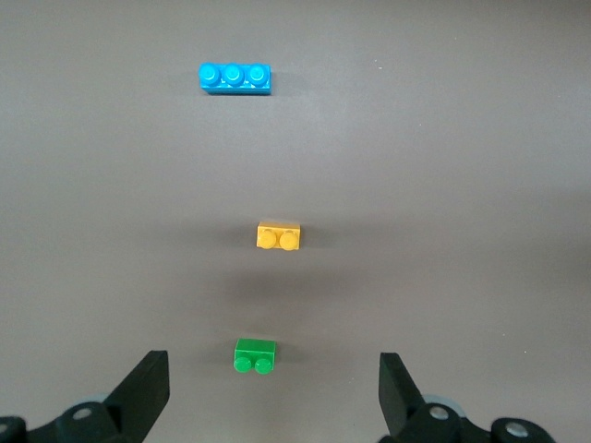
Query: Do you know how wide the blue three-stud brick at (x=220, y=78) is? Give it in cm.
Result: 3.9 cm
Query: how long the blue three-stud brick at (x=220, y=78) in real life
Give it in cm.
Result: Roughly 9.4 cm at its longest.
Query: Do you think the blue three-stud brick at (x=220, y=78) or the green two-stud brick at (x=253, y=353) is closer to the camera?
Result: The blue three-stud brick is nearer the lens.
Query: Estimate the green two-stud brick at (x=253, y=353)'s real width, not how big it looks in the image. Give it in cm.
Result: Roughly 4.2 cm.
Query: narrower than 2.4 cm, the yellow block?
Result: Nope.
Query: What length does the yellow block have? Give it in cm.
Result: It's 6.0 cm long.
